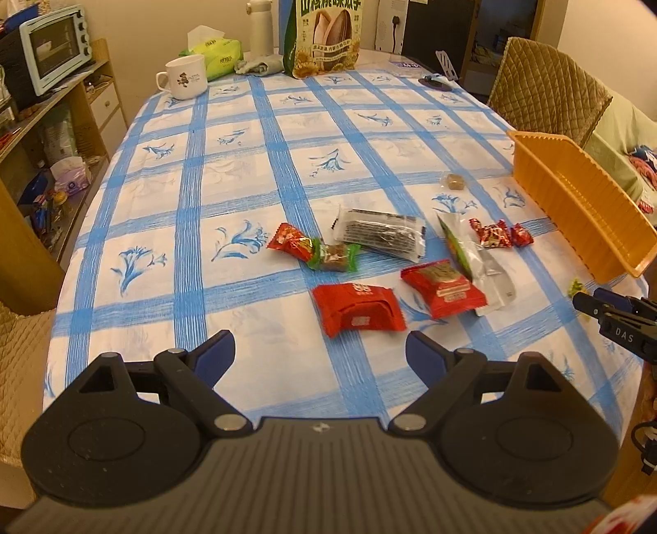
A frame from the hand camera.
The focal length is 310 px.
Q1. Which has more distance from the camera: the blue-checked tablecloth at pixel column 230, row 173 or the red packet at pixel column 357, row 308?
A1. blue-checked tablecloth

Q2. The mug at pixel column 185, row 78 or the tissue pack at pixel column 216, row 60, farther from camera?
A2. tissue pack

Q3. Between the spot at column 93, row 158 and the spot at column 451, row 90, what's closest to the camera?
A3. spot at column 451, row 90

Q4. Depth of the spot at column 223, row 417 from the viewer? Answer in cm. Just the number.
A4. 6.1

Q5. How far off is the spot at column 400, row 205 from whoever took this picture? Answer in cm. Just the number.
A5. 33.3

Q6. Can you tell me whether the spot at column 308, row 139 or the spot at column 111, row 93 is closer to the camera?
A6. spot at column 308, row 139

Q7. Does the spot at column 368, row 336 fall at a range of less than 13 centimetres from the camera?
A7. Nope.

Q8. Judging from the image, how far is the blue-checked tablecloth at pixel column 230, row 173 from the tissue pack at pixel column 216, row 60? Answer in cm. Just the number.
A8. 43.8

